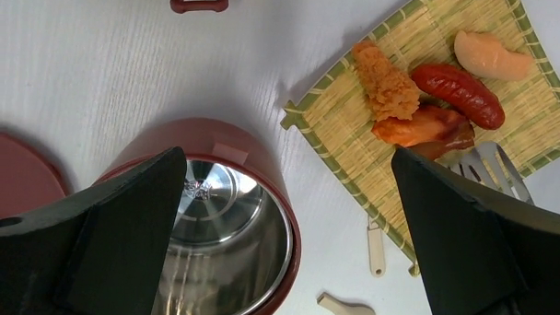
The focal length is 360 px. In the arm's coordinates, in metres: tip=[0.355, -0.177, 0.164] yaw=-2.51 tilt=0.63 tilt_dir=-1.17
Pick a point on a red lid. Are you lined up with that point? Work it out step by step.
Red lid: at (31, 183)
Going straight down, the gripper lands at: (262, 89)
Error right in the image ≈ -0.184 m
Error up in the image ≈ -0.072 m
Image right, in the arm's axes = (cos(yaw), sin(yaw)) = (cos(-2.51), sin(-2.51)) = (-0.807, -0.590)
Image up, in the arm's axes = (-sin(yaw), cos(yaw)) = (0.590, -0.807)
Move = error right × image right + error up × image up = -0.184 × (-0.807, -0.590) + (-0.072) × (0.590, -0.807) = (0.106, 0.167) m
New position = tip + move = (0.355, -0.177) + (0.106, 0.167) = (0.461, -0.010) m
Length of the move = √(0.106² + 0.167²) = 0.198 m
Lined up (within 0.02 m)? 0.198 ≥ 0.02, so no
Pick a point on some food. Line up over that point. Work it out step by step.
Food: at (443, 81)
Going straight down, the gripper lands at: (262, 89)
Error right in the image ≈ 0.141 m
Error up in the image ≈ 0.010 m
Image right, in the arm's axes = (cos(yaw), sin(yaw)) = (cos(-2.51), sin(-2.51)) = (-0.807, -0.590)
Image up, in the arm's axes = (-sin(yaw), cos(yaw)) = (0.590, -0.807)
Move = error right × image right + error up × image up = 0.141 × (-0.807, -0.590) + 0.010 × (0.590, -0.807) = (-0.108, -0.091) m
New position = tip + move = (0.355, -0.177) + (-0.108, -0.091) = (0.247, -0.268) m
Length of the move = √((-0.108)² + (-0.091)²) = 0.141 m
Lined up before the move (within 0.02 m)? 0.141 ≥ 0.02, so no
